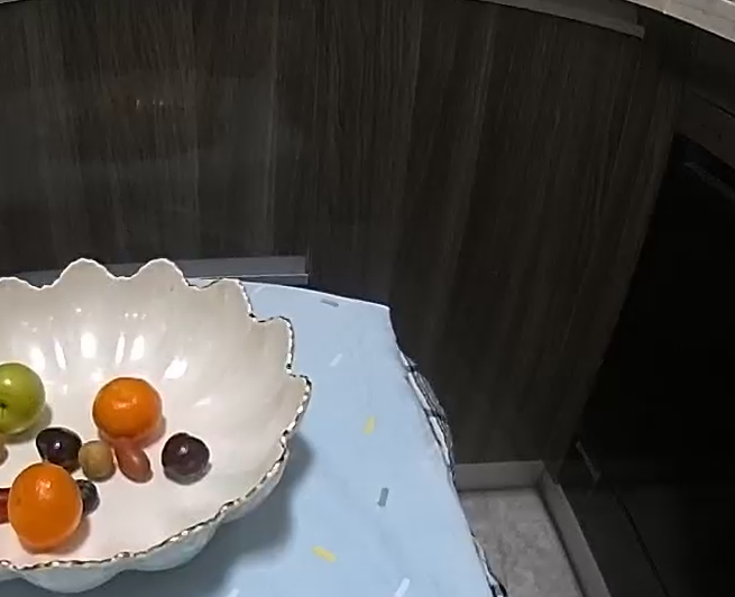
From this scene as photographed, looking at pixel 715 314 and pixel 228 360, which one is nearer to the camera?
pixel 228 360

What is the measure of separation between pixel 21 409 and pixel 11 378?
22 mm

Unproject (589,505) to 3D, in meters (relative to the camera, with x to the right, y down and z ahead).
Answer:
(0.324, 0.271, 0.923)

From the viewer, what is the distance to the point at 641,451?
2.665ft

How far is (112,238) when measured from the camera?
2.344ft

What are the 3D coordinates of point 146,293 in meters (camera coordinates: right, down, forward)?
(-0.163, -0.007, 0.503)

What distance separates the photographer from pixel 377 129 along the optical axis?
0.721 m

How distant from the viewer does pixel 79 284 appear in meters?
0.496

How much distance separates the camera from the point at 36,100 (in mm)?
614

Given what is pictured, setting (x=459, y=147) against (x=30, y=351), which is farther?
(x=459, y=147)

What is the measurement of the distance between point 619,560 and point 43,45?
0.896 m

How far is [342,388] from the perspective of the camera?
500mm

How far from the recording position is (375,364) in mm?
526

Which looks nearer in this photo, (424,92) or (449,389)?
(424,92)

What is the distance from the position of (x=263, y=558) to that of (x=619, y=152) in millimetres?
649

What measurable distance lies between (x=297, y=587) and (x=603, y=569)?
667mm

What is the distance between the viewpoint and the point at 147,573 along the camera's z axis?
13.74 inches

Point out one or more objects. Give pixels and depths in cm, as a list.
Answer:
- white scalloped bowl (207, 333): 48.7 cm
- green apple (9, 398): 40.2 cm
